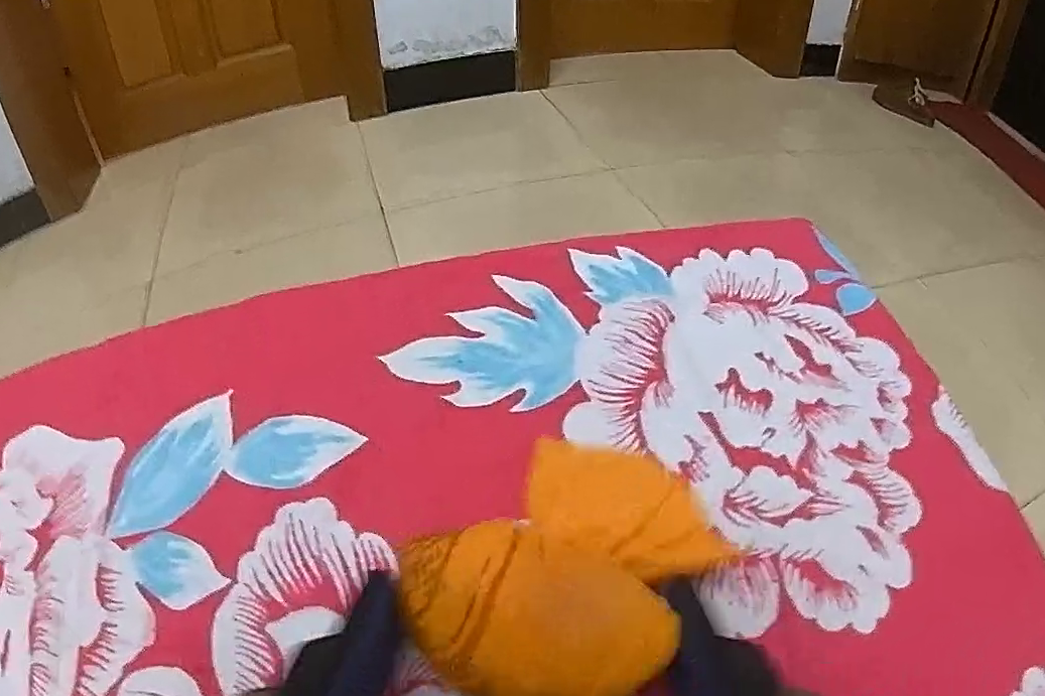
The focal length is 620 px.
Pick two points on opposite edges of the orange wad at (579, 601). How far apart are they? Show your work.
Physical size ≈ 4.0 cm
Opposite edges: (516, 518), (644, 686)
Apparent size = √((644 - 516)² + (686 - 518)²) = 211 px
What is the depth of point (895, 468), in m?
0.152
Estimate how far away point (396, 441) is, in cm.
15.7
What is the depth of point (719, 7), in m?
1.672
